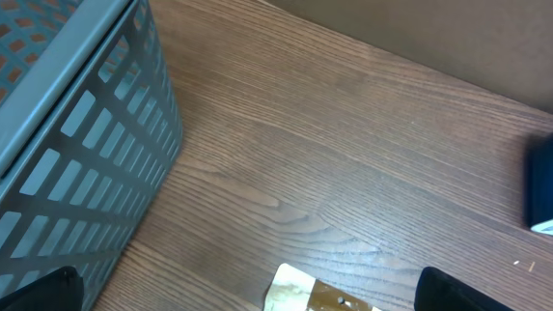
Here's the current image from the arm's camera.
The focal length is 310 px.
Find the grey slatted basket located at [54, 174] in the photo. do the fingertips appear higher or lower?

Lower.

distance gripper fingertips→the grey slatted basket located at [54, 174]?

0.135 m.

